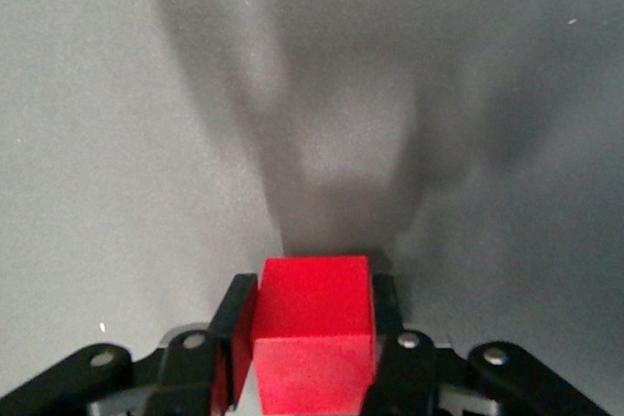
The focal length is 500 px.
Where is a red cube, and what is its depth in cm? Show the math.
Pixel: (313, 324)
Edge pixels: (313, 258), (313, 415)
Apparent size = 415 - 258 = 157 px
Physical size: about 4.6 cm
Depth = focal length * physical size / apparent size = 500 * 4.6 / 157 = 14.6 cm
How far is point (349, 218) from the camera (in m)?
0.17
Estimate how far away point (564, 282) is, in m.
0.18
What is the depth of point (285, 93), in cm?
15.3
